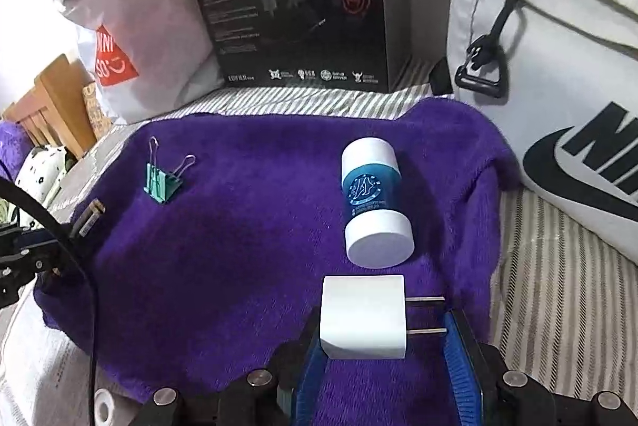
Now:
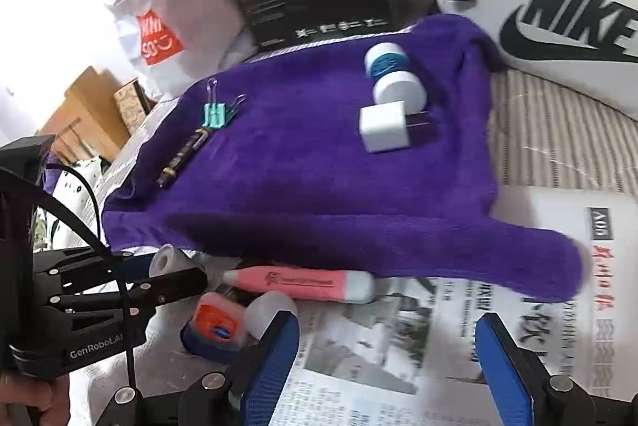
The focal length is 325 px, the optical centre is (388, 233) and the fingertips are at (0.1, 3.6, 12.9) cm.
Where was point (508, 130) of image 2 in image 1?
[512, 300]
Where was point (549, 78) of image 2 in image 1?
[572, 217]
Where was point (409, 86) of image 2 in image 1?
[393, 241]
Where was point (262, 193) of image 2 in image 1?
[200, 335]
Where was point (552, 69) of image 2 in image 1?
[583, 214]
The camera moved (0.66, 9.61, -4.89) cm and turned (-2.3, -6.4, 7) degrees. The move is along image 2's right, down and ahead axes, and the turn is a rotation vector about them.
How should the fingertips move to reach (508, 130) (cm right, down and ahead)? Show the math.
In image 1: (512, 300)
Lens distortion: too large to triangulate
Depth by eye ≈ 21.4 cm
Right of the camera ≈ 8.7 cm
Down from the camera ≈ -7.4 cm
Offset = (right, down, depth) − fingertips = (8.7, -7.4, 21.4) − (0.1, 3.6, 12.9) = (8.6, -11.0, 8.5) cm
Would closing now pinch that exact spot? no
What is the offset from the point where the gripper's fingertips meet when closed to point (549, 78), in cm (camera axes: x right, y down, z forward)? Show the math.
In image 1: (572, 217)
Lens distortion: too large to triangulate
Depth by eye ≈ 22.6 cm
Right of the camera ≈ 13.6 cm
Down from the camera ≈ -13.0 cm
Offset = (right, down, depth) − fingertips = (13.6, -13.0, 22.6) − (0.1, 3.6, 12.9) = (13.5, -16.6, 9.7) cm
Would closing now pinch that exact spot? no
